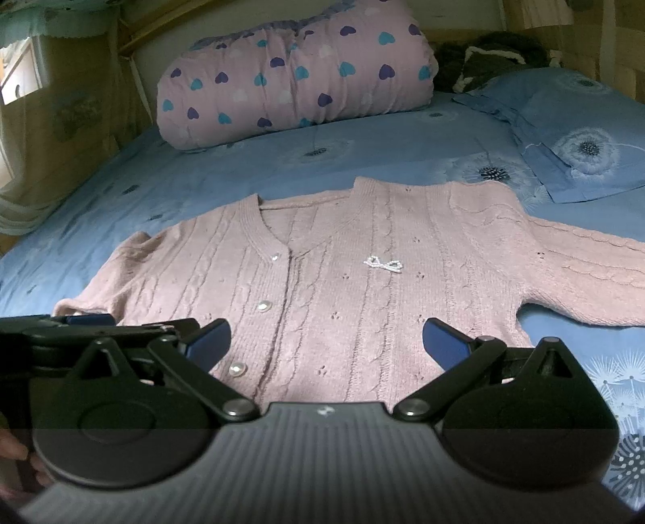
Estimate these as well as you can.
### Depth comparison between pixel (130,234) and pixel (305,277): which is farther?
A. pixel (130,234)
B. pixel (305,277)
A

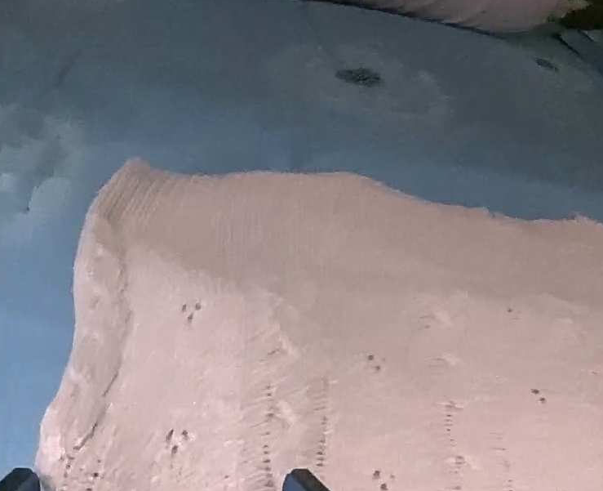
### Depth comparison between pixel (253,9) and pixel (82,481): which is farther?
A. pixel (253,9)
B. pixel (82,481)
A

